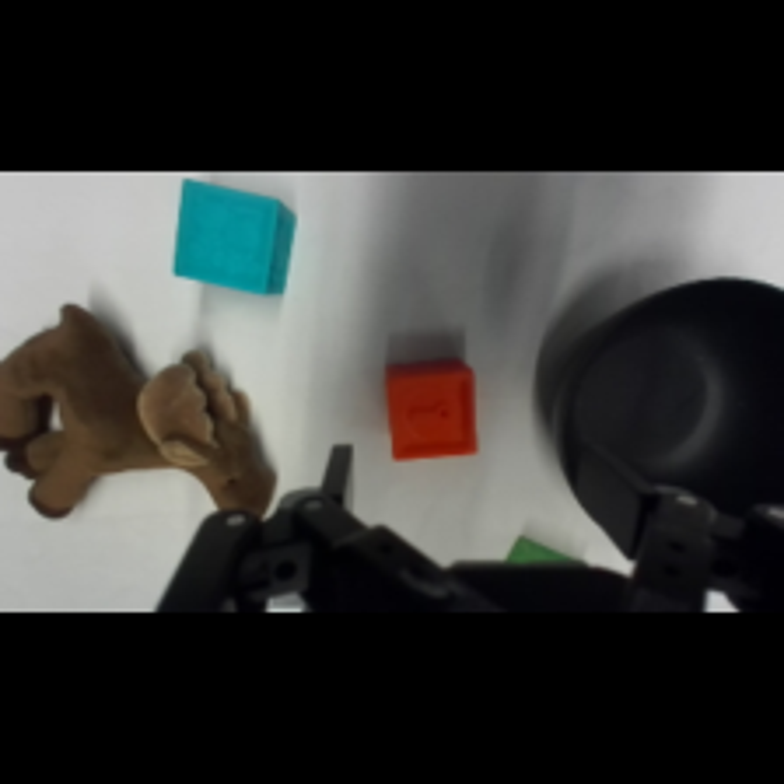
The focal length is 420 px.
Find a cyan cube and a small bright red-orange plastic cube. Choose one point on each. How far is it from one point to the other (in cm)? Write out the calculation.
Cyan cube: pixel (225, 239), depth ≈ 25.8 cm
Small bright red-orange plastic cube: pixel (432, 404), depth ≈ 27.3 cm
Offset across the image ≈ 16.2 cm
Depth offset = 27.3 - 25.8 = 1.5 cm
Straight-line distance = √(offset across the image² + depth offset²) = √(16.2² + 1.5²) = 16.3 cm
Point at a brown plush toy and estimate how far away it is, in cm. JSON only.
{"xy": [117, 421], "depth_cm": 28.8}
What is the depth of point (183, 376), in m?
0.279
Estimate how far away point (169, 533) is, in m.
0.350
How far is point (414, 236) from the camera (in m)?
0.299
